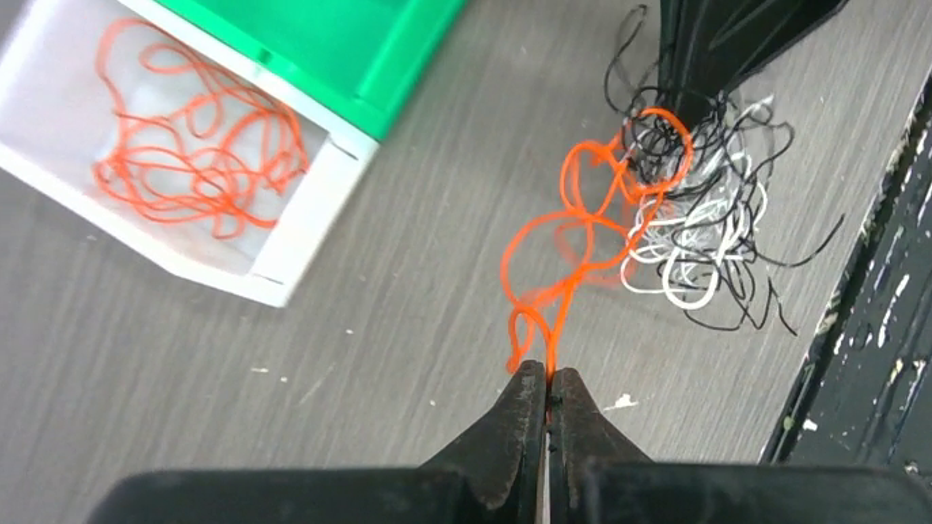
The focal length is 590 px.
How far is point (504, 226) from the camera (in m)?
0.39
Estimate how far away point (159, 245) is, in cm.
31.4
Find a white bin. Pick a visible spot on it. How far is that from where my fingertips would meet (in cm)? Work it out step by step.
Where the fingertips would meet: at (544, 375), depth ~ 14.9 cm
White bin: at (48, 124), depth ~ 34.3 cm
Forward = object depth - fingertip depth = 34.3 - 14.9 = 19.4 cm
Right of the fingertips ~ -29.6 cm
Down from the fingertips ~ -12.5 cm
Straight-line distance = sqrt(forward**2 + right**2 + down**2) = sqrt(19.4**2 + (-29.6)**2 + (-12.5)**2) = 37.5 cm
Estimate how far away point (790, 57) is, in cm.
38.2
